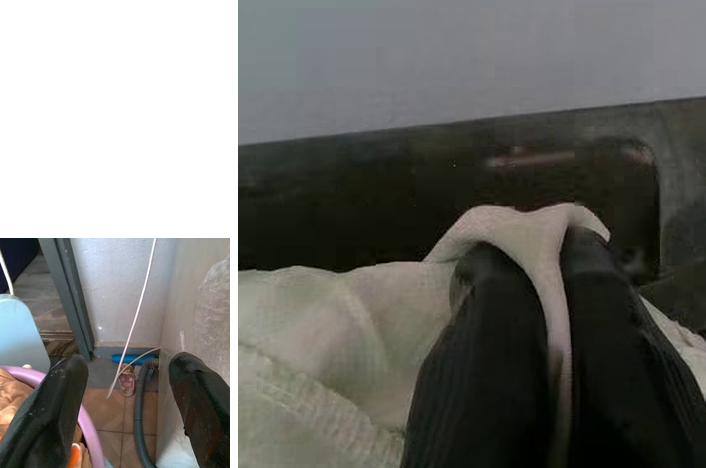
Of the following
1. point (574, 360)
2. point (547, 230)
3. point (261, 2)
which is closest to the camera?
point (574, 360)

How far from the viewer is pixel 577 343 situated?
62 millimetres

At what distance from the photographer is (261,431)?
0.084 meters

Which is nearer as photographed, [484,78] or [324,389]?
[324,389]

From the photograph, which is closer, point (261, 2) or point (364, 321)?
point (364, 321)

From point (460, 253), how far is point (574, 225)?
0.021 metres

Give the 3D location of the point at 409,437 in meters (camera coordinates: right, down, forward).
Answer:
(-0.007, 0.023, 0.059)

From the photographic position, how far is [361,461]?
0.279 ft

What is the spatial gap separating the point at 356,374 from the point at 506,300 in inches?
1.58

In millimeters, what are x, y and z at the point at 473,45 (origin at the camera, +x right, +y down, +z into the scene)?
(1, -150, 397)

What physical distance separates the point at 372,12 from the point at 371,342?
33.5 cm

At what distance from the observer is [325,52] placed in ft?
1.223

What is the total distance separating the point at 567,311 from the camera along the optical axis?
0.067m

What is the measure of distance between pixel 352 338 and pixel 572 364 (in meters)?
0.046

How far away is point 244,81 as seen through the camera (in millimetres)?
367

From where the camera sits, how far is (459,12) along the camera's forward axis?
385mm

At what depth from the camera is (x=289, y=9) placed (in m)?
0.356

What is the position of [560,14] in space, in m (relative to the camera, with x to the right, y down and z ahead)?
(0.072, -0.179, 0.403)

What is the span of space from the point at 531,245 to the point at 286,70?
34.8 centimetres

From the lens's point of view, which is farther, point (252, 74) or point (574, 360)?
point (252, 74)

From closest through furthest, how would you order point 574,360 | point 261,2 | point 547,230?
1. point 574,360
2. point 547,230
3. point 261,2

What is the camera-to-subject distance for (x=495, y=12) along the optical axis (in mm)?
391
